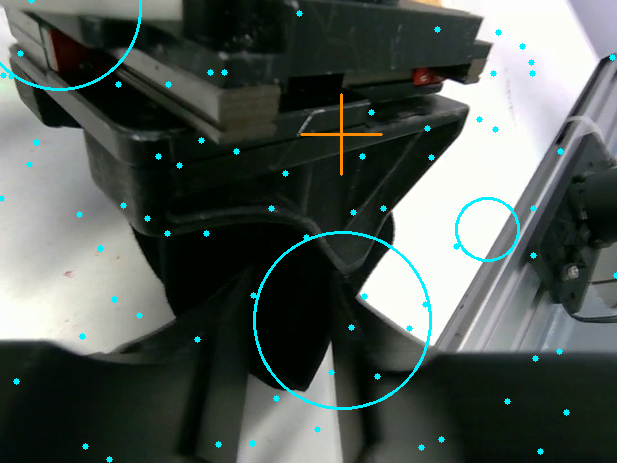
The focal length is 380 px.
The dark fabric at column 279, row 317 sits 6 inches from the camera.
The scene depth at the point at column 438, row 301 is 9 inches.
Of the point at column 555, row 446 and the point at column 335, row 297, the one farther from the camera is the point at column 335, row 297.
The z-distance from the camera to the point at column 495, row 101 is 13 inches.
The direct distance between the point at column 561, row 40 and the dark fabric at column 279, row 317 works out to 19 inches.
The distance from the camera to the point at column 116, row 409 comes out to 2 inches.
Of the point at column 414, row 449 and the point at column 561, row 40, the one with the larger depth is the point at column 561, row 40.
